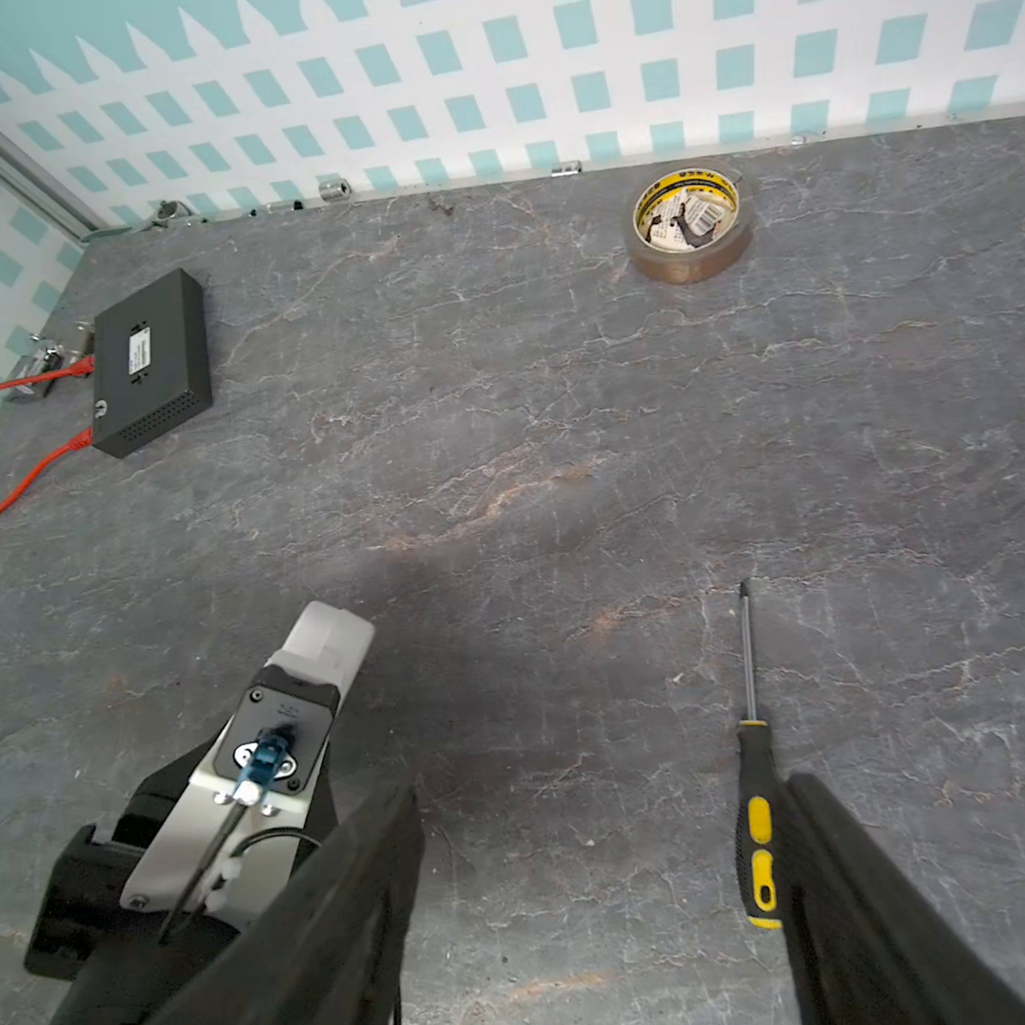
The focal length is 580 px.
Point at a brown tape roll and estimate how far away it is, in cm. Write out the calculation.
Pixel: (717, 184)
Endpoints: (627, 228), (752, 220)
Span in the image = sqrt((752 - 627)^2 + (228 - 220)^2) = 125 px
True span: about 9.8 cm
Distance = focal length * true span / span in the image = 580 * 9.8 / 125 = 45.5 cm
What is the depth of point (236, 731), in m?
0.23
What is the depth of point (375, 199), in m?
0.59
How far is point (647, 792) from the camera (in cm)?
32.4
